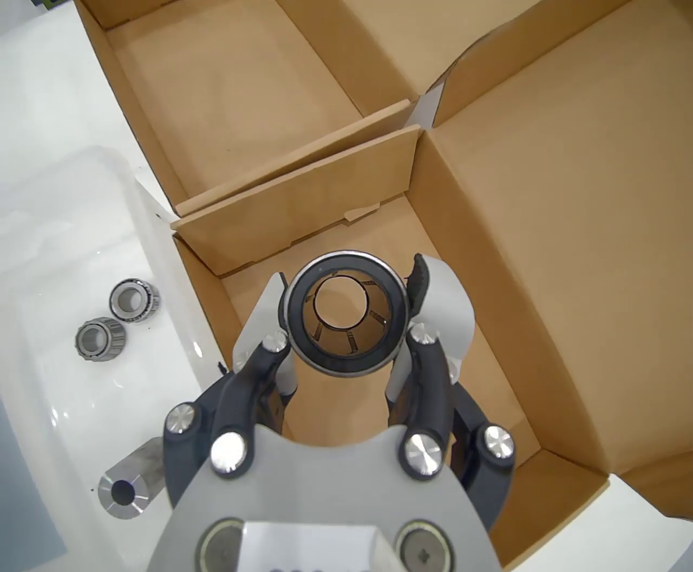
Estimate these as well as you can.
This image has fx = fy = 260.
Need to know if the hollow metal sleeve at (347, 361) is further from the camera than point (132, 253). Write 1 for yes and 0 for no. 0
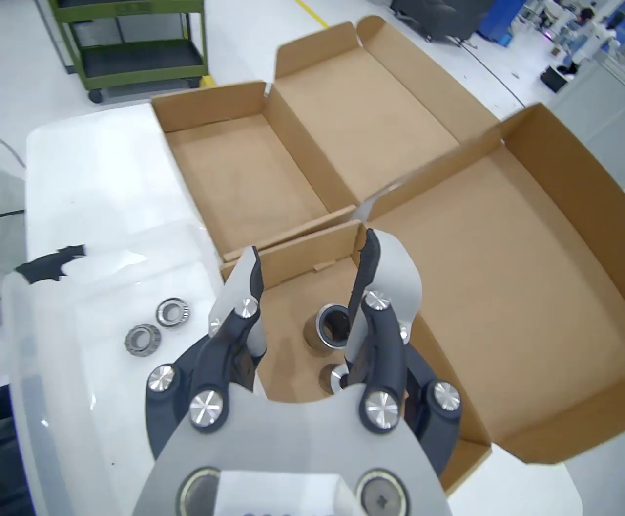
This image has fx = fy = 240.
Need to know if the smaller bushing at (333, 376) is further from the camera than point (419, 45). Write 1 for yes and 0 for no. 0
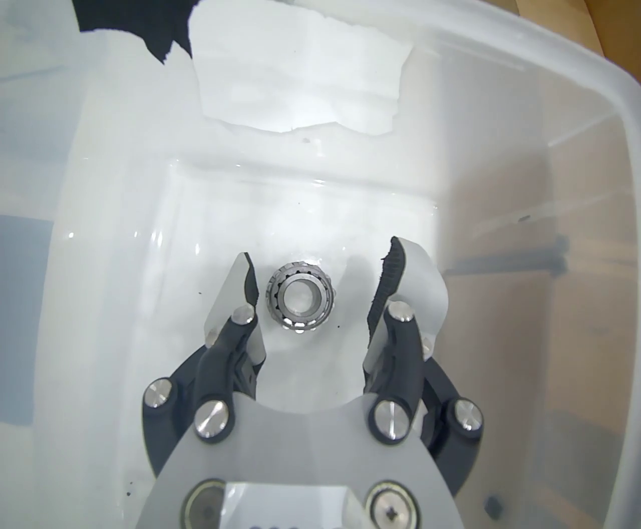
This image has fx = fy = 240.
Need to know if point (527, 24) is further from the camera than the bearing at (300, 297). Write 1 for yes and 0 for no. 1
